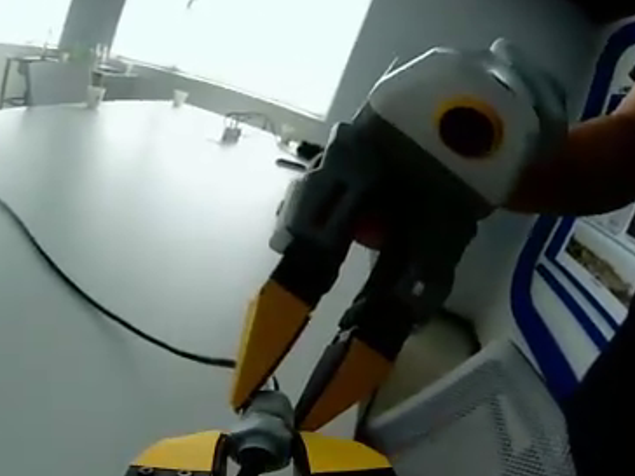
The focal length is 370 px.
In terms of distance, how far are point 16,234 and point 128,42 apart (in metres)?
2.837

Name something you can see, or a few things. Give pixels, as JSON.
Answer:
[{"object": "blue-and-white wall panel", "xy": [594, 267]}]

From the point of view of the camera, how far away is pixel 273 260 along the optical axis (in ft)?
1.964

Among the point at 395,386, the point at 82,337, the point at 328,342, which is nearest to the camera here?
the point at 82,337

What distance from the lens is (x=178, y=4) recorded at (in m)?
2.286

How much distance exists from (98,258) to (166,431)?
260mm

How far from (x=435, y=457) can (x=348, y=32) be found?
2.482 metres

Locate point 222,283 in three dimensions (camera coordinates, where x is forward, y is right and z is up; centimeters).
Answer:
(47.9, -12.6, -6.0)

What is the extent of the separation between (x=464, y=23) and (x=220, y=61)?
1.703 meters

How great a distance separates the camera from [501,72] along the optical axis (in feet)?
0.410

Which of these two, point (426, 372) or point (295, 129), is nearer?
point (426, 372)

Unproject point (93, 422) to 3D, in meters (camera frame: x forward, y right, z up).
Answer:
(0.220, -0.169, -0.142)

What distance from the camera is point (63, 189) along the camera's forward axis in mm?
526

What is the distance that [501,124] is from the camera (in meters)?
0.128

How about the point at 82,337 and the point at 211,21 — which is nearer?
the point at 82,337

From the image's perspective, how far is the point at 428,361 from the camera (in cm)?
195.5

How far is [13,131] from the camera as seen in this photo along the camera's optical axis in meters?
0.683

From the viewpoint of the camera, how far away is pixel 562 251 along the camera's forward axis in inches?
65.48
